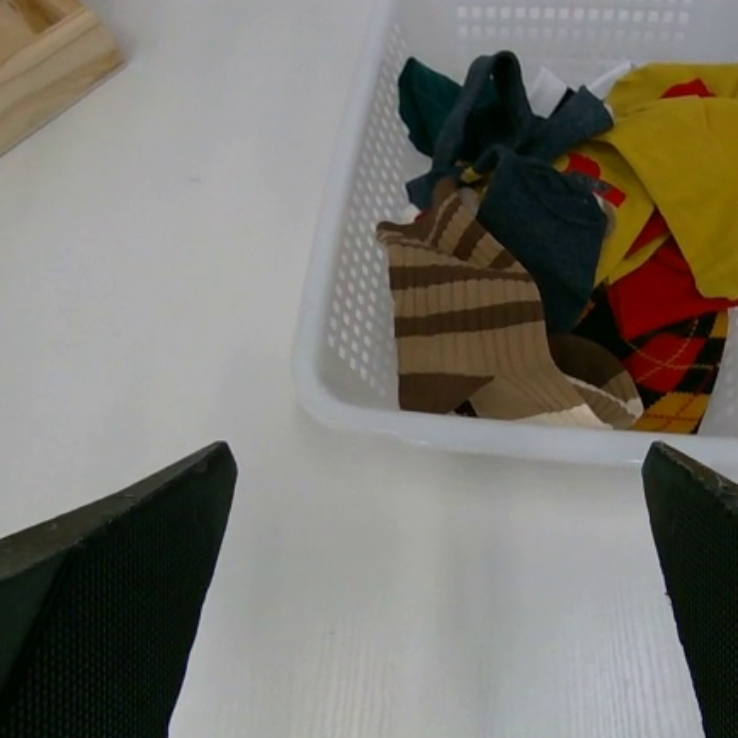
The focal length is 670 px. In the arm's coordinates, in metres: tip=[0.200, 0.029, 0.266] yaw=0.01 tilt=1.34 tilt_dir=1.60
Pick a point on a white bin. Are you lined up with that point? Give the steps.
White bin: at (575, 16)
Where the gripper would land, going straight down: (470, 602)
Offset right in the image ≈ 0.083 m
Offset up in the image ≈ 0.386 m
Image right, in the arm's axes = (cos(yaw), sin(yaw)) = (cos(0.01), sin(0.01)) = (1.000, 0.010)
Image up, in the arm's axes = (-sin(yaw), cos(yaw)) = (-0.010, 1.000)
Move = offset right * image right + offset up * image up = 0.083 * (1.000, 0.010) + 0.386 * (-0.010, 1.000) = (0.079, 0.387) m
Goal = tip + move = (0.200, 0.029) + (0.079, 0.387) = (0.279, 0.416) m
Length of the move = sqrt(0.079^2 + 0.387^2) = 0.395 m
Lined up (within 0.02 m)? 0.395 >= 0.02, so no
